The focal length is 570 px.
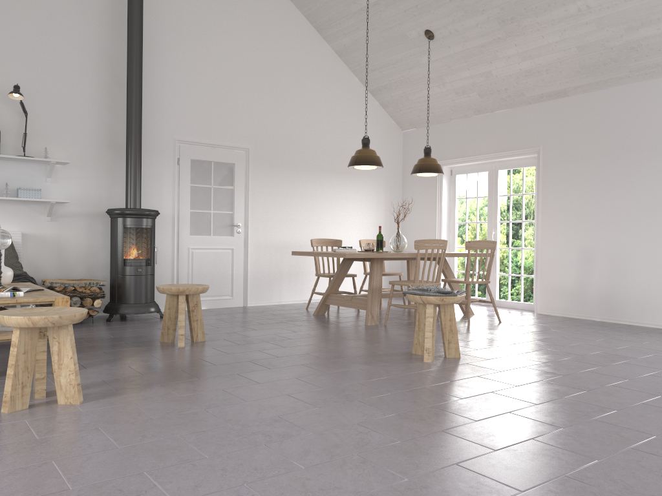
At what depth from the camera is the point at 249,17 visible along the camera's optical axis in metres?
7.45

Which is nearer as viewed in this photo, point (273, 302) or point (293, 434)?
point (293, 434)

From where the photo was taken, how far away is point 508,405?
306cm

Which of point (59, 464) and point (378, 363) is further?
point (378, 363)

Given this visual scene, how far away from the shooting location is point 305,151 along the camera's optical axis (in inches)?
315

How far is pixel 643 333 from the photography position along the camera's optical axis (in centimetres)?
563

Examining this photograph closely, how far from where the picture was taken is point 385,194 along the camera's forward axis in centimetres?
892

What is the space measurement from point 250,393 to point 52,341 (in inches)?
42.3

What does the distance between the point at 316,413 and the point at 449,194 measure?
245 inches

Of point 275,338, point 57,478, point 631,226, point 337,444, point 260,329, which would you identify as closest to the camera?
point 57,478

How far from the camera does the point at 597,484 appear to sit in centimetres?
206

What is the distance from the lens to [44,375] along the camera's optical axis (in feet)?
10.0

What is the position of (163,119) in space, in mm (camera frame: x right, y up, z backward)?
(-1987, 1528, -6790)

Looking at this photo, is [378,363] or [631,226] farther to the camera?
[631,226]

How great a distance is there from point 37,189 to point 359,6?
4410 mm

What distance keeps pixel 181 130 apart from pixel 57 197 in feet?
5.36

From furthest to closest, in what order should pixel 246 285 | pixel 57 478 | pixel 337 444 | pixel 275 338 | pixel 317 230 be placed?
pixel 317 230, pixel 246 285, pixel 275 338, pixel 337 444, pixel 57 478

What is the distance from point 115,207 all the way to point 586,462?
5.60 meters

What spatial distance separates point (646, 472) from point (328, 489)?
1.22 m

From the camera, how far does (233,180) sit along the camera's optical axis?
738cm

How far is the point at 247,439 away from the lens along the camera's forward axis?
2.47m

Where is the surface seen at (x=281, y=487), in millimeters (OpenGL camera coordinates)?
(-172, -835, -1993)

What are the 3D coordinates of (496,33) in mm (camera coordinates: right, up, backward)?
(1896, 2468, -6582)
